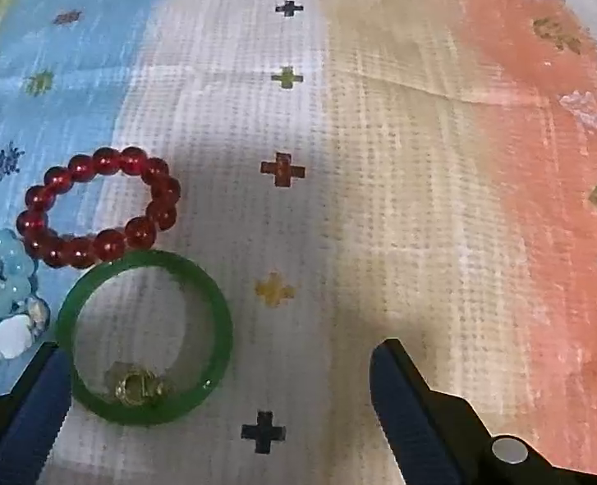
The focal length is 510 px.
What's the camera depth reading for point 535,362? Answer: about 200 millimetres
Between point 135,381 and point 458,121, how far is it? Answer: about 201 millimetres
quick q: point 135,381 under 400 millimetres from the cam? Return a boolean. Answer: true
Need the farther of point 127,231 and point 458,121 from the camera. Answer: point 458,121
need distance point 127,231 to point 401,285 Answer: about 120 millimetres
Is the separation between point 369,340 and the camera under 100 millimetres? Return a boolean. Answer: false
